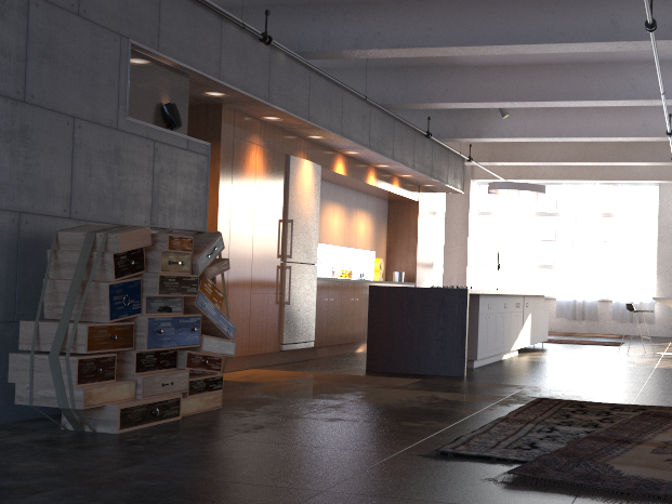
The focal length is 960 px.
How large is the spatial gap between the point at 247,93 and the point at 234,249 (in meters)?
1.72

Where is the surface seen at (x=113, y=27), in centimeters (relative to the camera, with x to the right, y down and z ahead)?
(-160, -162, 722)

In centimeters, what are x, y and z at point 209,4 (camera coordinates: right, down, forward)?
(-105, -208, 830)

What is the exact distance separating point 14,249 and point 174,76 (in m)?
2.50

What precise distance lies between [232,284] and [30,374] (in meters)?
4.28

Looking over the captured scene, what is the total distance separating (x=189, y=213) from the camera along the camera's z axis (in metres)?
8.28

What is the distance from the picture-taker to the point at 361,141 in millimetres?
12181

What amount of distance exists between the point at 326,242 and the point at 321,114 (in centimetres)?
331

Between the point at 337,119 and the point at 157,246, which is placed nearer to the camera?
the point at 157,246

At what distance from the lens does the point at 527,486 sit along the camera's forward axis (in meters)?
4.53

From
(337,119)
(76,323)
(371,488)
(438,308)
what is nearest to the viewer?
(371,488)

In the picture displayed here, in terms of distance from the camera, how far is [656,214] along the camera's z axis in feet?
74.8

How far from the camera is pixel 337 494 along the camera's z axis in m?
4.29

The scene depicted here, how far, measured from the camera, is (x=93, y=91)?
23.0 feet

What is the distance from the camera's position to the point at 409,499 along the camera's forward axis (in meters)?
4.21

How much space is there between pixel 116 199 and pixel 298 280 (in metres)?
4.41

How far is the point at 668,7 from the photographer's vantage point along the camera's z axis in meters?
9.17

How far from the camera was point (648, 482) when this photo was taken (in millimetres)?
4514

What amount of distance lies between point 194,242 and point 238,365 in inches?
140

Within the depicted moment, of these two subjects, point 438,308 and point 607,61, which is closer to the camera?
point 438,308

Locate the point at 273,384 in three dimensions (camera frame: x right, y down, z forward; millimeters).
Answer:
(-577, 1235, 9006)

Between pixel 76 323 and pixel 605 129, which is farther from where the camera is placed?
pixel 605 129

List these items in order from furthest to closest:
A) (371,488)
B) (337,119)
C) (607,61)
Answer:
(607,61) > (337,119) > (371,488)
